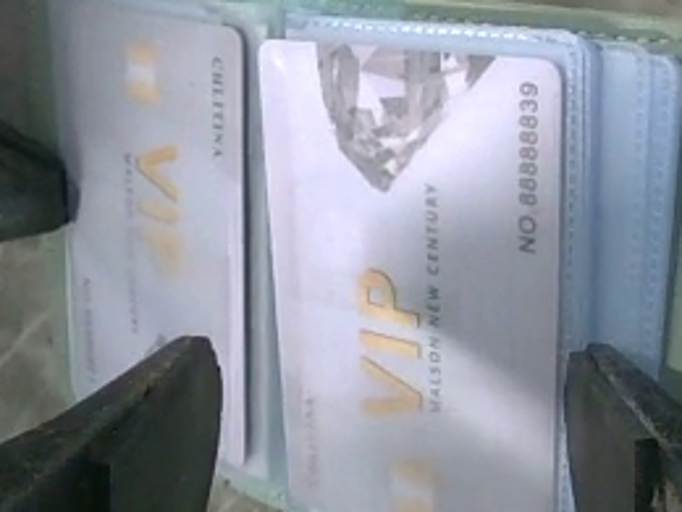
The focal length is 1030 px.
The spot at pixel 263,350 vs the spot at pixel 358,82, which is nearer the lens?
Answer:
spot at pixel 358,82
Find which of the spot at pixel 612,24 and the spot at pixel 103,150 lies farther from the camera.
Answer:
spot at pixel 103,150
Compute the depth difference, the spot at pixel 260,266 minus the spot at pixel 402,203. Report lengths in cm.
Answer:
2.9
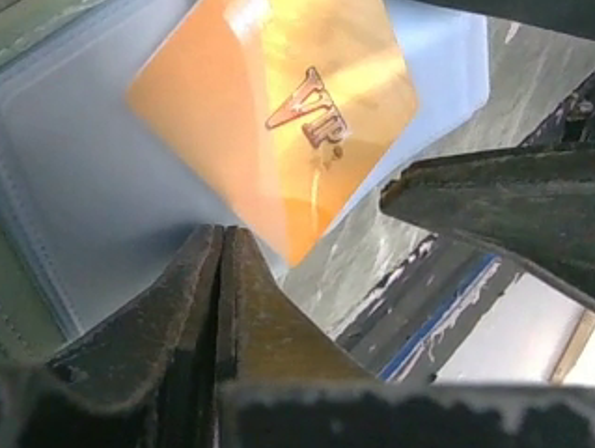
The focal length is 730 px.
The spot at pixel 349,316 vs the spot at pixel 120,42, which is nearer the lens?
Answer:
spot at pixel 120,42
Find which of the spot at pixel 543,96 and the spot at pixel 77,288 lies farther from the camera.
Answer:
spot at pixel 543,96
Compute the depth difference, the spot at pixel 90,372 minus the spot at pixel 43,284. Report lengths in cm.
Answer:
-5.2
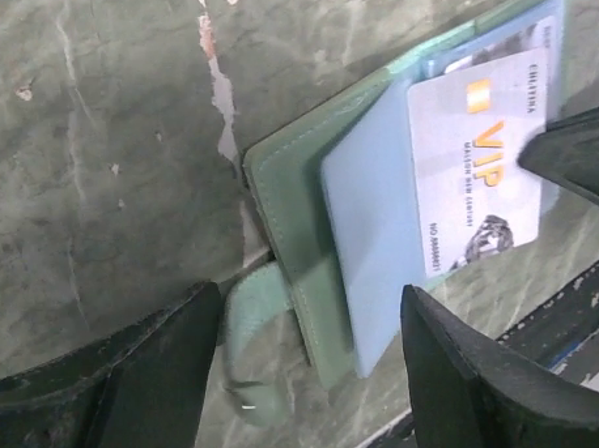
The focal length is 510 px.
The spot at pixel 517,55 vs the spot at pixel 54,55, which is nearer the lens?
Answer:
spot at pixel 54,55
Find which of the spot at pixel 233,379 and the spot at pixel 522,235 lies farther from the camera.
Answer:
spot at pixel 522,235
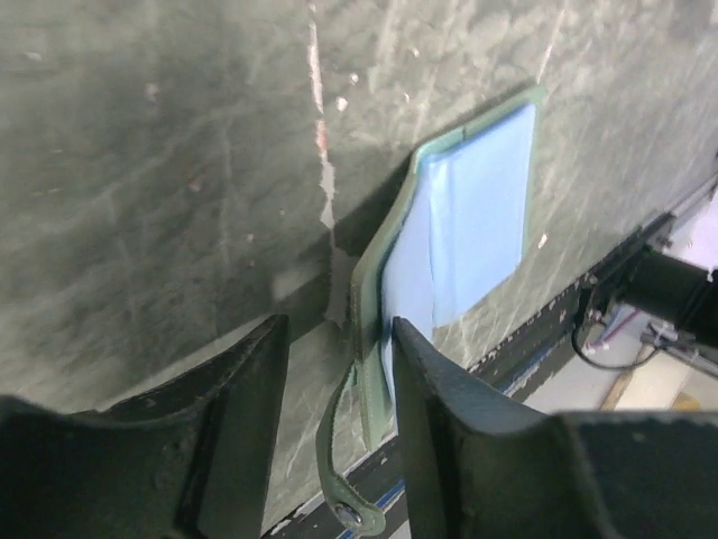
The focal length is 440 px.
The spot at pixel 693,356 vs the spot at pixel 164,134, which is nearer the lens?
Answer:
spot at pixel 164,134
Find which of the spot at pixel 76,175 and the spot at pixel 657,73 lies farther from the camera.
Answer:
spot at pixel 657,73
